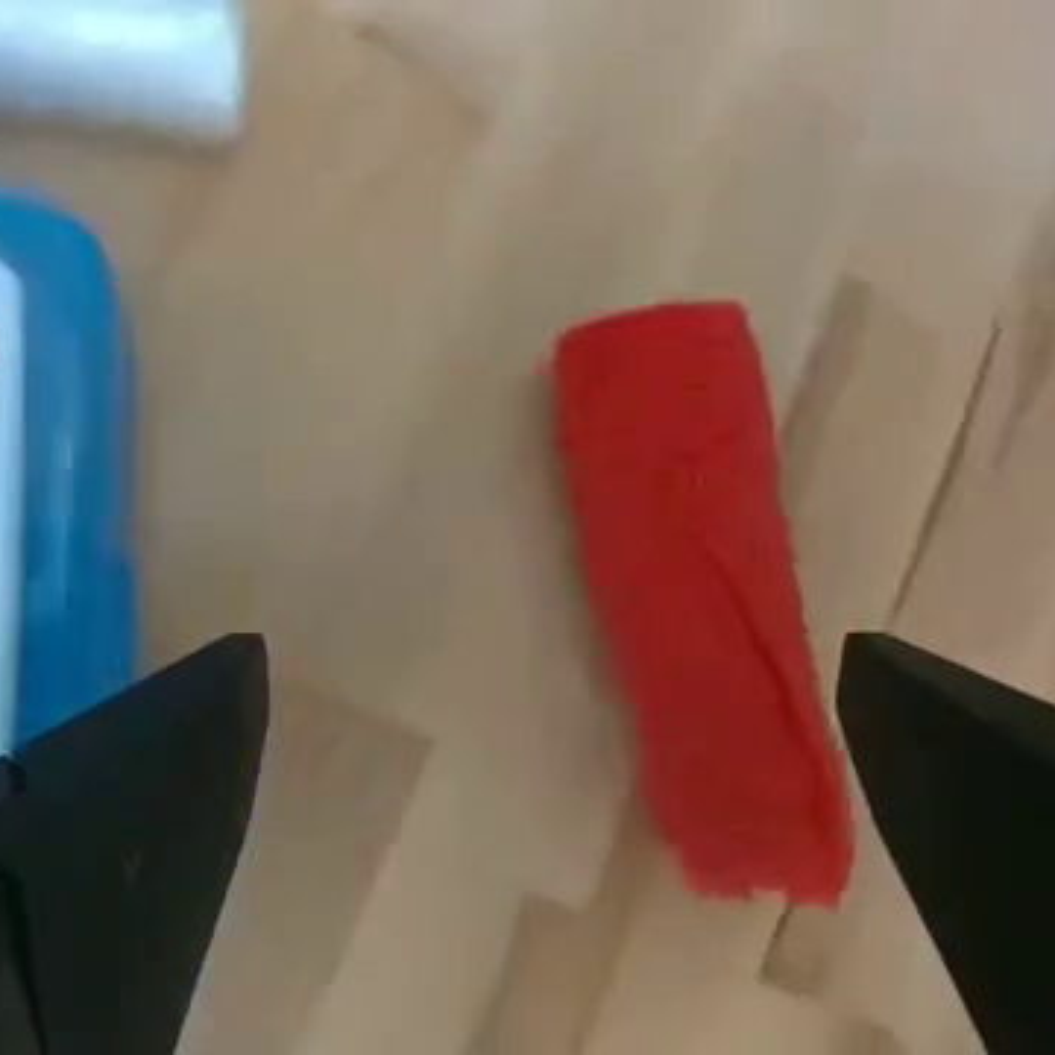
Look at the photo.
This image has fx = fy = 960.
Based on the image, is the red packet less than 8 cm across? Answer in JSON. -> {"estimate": true}
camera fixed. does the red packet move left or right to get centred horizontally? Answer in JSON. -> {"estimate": "left"}
